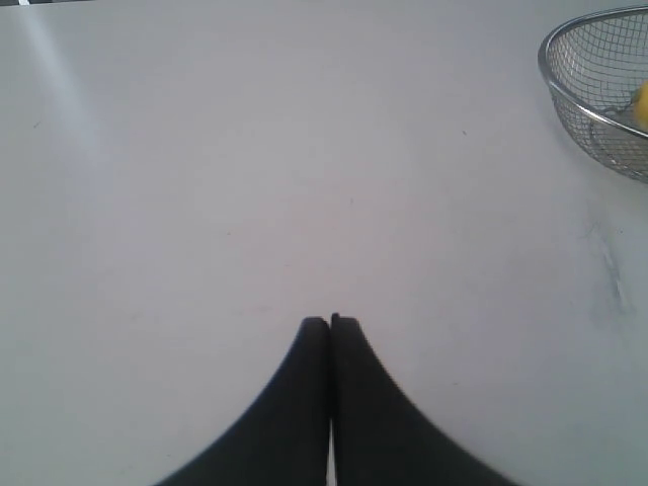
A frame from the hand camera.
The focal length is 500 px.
**Question:** Say the depth of the spot at pixel 523,472. Measure in cm. Just the number.
**Answer:** 20.6

**Question:** What is the Euclidean distance between the spot at pixel 602,429 and the spot at pixel 491,150? Measure in cm. Just the number.
**Answer:** 21.2

**Question:** Guess how far the spot at pixel 491,150 is from the lens. Measure in cm. Just the number.
**Answer:** 37.4

**Question:** Would you say the spot at pixel 366,63 sits under 40 centimeters away from the camera? Write 1 for yes and 0 for no.
**Answer:** 0

**Question:** Estimate depth: the spot at pixel 30,267. Measure in cm. Just the number.
**Answer:** 30.3

**Question:** Let me know the depth of the spot at pixel 512,238. Measure in cm. Just the number.
**Answer:** 30.5

